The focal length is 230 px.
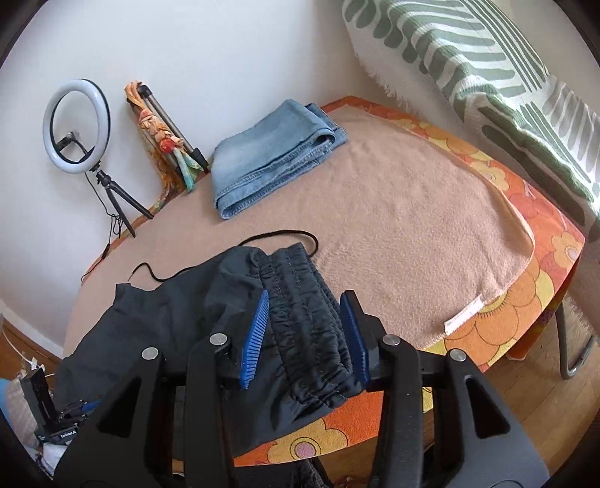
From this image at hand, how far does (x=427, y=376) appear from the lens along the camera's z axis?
6.1 centimetres

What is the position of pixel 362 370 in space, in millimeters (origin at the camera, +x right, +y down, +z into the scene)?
(21, 45, 67)

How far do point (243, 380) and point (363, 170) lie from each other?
1.037ft

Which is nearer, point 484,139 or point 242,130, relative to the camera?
point 484,139

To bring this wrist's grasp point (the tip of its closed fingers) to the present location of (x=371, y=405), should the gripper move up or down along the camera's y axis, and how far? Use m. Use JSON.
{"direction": "down", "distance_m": 0.095}

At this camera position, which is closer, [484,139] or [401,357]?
[401,357]

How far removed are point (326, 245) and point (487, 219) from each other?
191 millimetres

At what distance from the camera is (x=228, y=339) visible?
7.4cm

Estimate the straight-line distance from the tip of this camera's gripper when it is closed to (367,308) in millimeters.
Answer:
93

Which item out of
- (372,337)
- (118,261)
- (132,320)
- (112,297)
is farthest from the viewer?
(118,261)

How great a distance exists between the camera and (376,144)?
0.354 metres

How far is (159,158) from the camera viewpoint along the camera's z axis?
0.501 metres

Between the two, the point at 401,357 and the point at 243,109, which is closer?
the point at 401,357

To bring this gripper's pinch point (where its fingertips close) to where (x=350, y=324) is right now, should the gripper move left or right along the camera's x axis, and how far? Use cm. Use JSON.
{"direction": "right", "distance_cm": 1.9}

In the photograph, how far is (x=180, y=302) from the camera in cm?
26.1

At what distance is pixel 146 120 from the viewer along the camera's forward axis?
1.258 feet

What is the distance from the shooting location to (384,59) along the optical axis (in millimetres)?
380

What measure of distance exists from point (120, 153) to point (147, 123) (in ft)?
0.618

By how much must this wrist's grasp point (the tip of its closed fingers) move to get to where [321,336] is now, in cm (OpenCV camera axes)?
(1.4, 3.8, 3.3)

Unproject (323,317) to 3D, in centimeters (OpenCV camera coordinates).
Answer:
(1.7, 6.3, 17.3)

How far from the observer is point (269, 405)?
141 millimetres

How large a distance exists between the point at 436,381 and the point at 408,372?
19mm

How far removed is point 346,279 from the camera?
0.731ft

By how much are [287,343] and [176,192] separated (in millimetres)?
559

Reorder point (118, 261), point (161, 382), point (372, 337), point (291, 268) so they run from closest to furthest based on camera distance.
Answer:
point (161, 382) < point (372, 337) < point (291, 268) < point (118, 261)

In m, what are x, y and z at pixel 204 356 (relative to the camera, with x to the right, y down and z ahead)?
(-0.032, 0.039, 0.064)

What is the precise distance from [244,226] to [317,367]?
0.243 m
